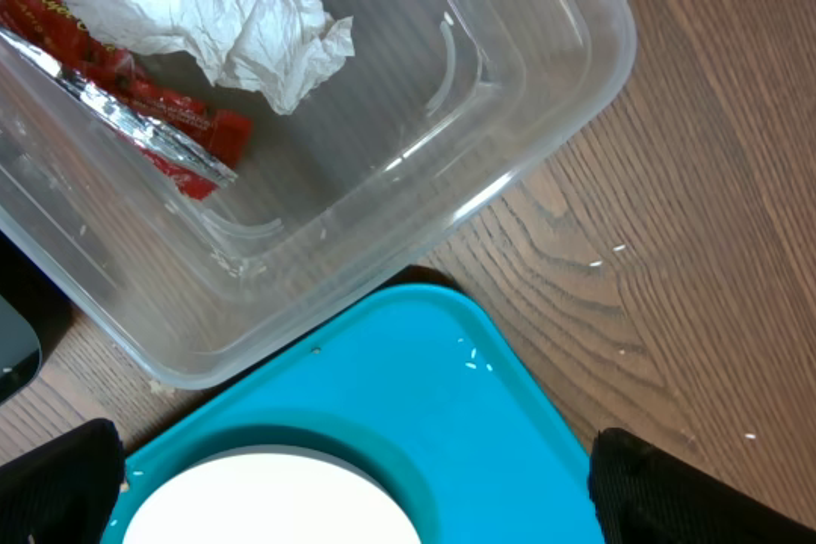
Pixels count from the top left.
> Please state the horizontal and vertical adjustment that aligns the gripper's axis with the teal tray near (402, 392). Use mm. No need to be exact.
right: 26, down: 117
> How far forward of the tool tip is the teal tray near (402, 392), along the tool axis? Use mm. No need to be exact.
157
